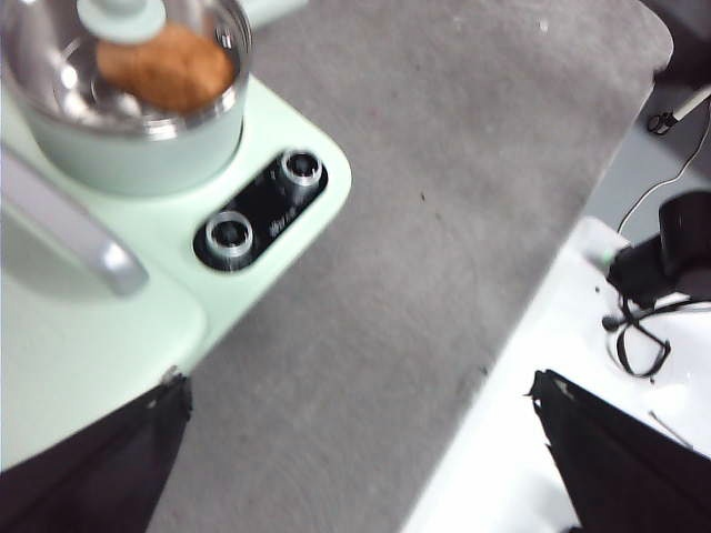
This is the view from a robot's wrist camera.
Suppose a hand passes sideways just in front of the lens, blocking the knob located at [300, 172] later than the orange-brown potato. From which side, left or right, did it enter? left
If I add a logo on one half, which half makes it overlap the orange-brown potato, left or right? left
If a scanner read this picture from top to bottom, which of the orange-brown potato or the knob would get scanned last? the knob
